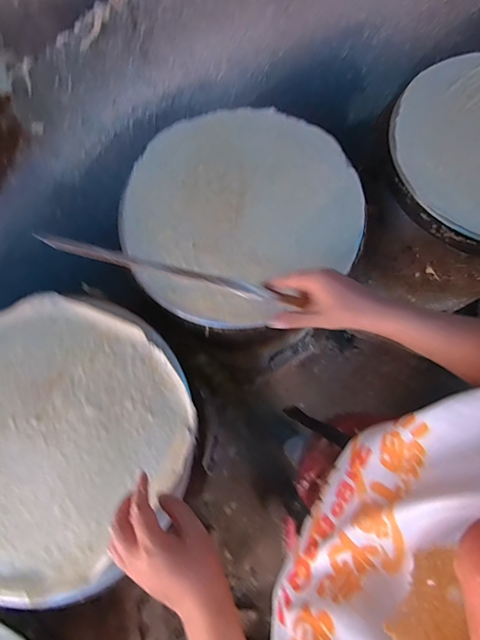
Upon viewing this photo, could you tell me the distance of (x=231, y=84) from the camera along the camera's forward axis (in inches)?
30.15

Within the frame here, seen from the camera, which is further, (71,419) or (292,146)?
(292,146)

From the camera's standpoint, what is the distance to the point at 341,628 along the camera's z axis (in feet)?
0.788

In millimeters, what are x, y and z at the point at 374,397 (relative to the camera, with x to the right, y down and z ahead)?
(493, 281, 1360)

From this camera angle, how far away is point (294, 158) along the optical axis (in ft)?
1.914

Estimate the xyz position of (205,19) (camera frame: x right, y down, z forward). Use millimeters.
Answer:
(-59, -514, 637)

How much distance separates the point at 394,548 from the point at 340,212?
0.446m

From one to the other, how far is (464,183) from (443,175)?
3.3 centimetres

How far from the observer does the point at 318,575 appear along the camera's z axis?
11.19 inches

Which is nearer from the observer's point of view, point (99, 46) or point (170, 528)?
point (170, 528)

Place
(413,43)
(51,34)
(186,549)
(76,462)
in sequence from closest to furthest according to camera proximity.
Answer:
(186,549) → (76,462) → (51,34) → (413,43)

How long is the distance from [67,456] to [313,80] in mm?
930

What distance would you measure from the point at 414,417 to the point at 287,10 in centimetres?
78.6

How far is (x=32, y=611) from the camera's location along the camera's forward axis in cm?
44.7

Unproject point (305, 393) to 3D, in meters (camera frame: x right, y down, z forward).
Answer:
(0.240, 0.268, 1.365)

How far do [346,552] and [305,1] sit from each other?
90.3 cm

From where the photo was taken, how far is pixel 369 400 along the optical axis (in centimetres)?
136.4

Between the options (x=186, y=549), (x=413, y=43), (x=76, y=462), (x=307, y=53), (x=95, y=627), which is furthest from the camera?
(x=413, y=43)

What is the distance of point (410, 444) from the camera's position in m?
0.290

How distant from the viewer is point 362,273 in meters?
0.874

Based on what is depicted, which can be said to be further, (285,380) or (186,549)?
(285,380)

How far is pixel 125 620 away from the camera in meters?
0.618

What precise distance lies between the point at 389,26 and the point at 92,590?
1.199 meters
